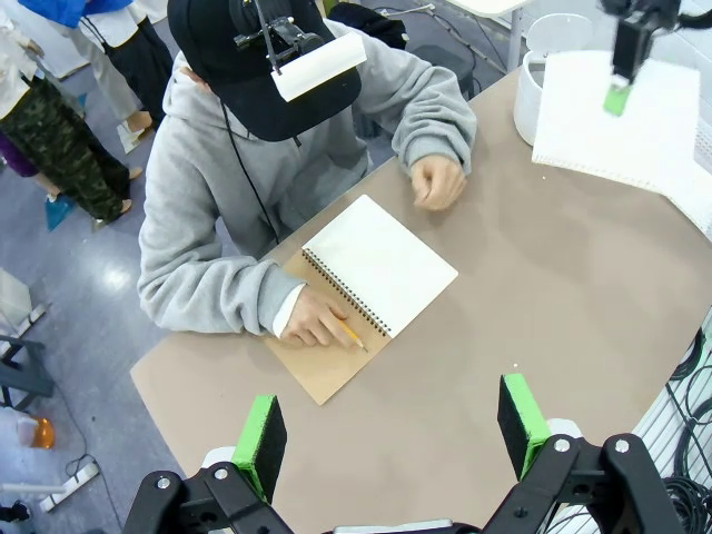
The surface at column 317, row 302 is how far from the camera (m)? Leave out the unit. 0.549
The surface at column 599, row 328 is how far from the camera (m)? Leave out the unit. 0.522
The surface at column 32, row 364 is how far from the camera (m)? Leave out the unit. 1.506
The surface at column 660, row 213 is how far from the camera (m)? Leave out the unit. 0.571
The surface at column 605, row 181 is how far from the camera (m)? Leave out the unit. 0.607
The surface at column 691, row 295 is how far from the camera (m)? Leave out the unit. 0.509
